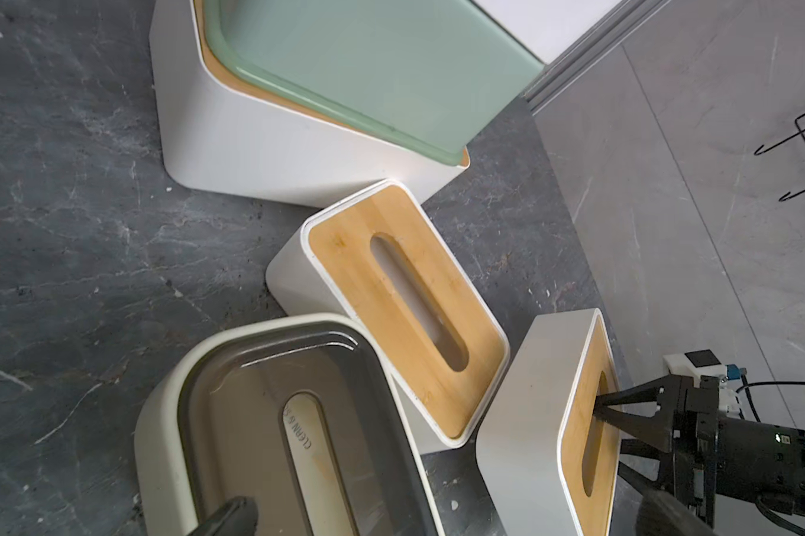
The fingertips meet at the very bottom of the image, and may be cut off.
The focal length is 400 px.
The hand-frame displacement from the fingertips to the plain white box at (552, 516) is 3 inches right, 6 inches down and 4 inches forward.
